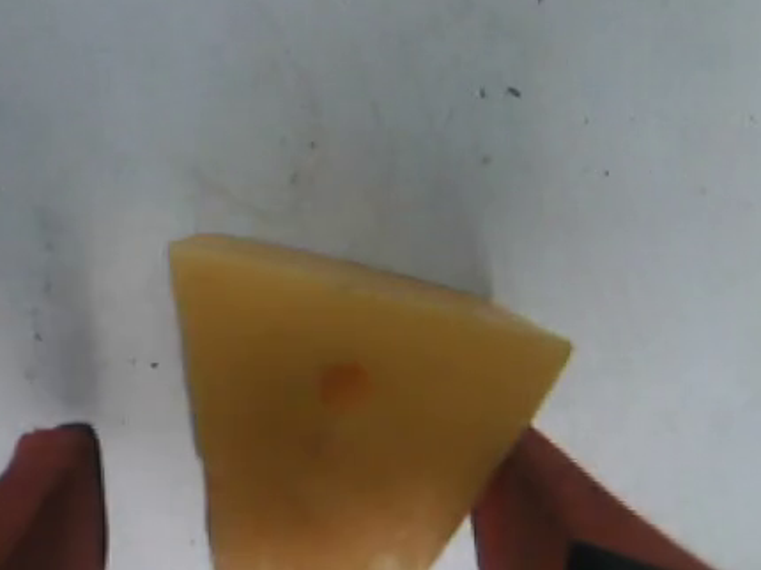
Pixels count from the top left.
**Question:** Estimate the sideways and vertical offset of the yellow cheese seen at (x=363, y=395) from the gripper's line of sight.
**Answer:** right by 0.9 centimeters, up by 1.8 centimeters

